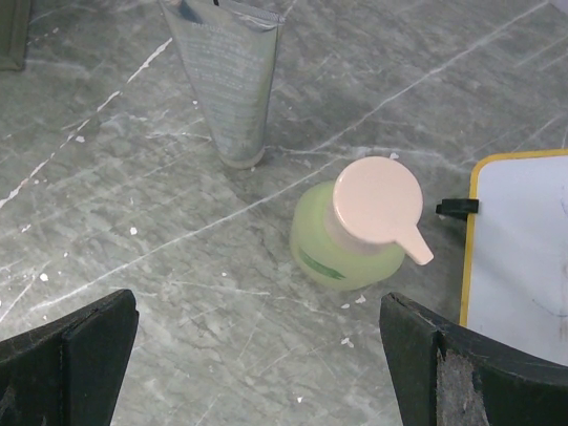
Measured left/right from the fingertips, the whiteboard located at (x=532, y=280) sits 21.8 cm right.
To be in line with the yellow-green bottle, the fingertips should slide 4.6 cm right.
Measured against the claw, the translucent grey tube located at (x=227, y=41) lies left.
Along the camera's viewing axis, the whiteboard is 33.9 cm out.
